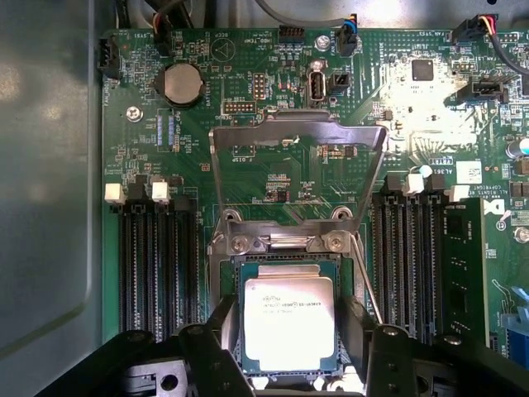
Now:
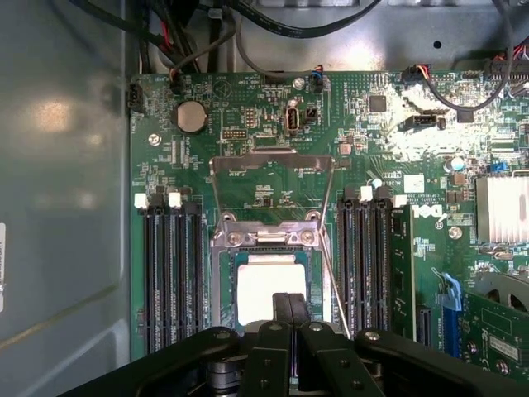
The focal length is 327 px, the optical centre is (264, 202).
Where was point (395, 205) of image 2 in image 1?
[453, 199]
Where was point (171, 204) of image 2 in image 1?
[155, 198]
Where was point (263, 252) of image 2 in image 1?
[277, 262]
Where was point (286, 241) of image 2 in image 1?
[308, 247]
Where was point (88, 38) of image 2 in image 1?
out of view
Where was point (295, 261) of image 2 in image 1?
[320, 273]
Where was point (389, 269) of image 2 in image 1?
[441, 282]
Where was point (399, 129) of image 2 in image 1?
[450, 103]
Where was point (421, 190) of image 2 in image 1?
[478, 181]
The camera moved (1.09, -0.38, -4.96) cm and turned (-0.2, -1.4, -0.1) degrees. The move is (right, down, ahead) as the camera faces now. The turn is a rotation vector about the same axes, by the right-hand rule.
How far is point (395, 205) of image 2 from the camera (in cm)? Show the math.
Match in image 1: (453, 199)
Lens distortion: small
Corrected for the turn = (453, 199) rotated by (0.2, 1.4, 0.1) degrees = (464, 198)
Shift in x = 464 − 395 = 69 px
Pixels from centre = 464 − 264 = 200 px
Depth = (focal length × move right − pixels from centre × move ahead) / shift = (327 × 1.09 − 200 × (-4.96)) / 69 = (356.43 − (-992)) / 69 = 1348.43 / 69 = 19.5 cm
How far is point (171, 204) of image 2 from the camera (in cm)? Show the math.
Match in image 1: (155, 198)
Lens distortion: small
Corrected for the turn = (155, 198) rotated by (0.2, 1.4, 0.1) degrees = (164, 197)
Shift in x = 164 − 171 = -7 px, too small to triangulate
Depth ≈ 19.3 cm
